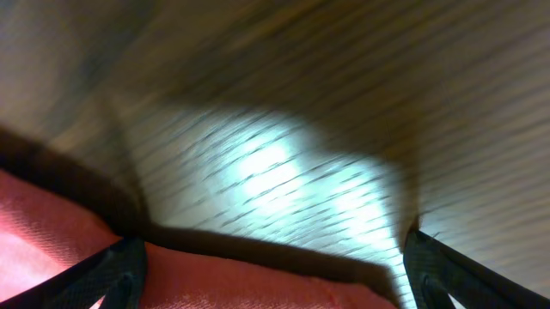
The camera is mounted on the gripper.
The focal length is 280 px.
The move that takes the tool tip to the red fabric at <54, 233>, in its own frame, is 7 centimeters to the left, 1 centimeter up and 0 centimeters back.
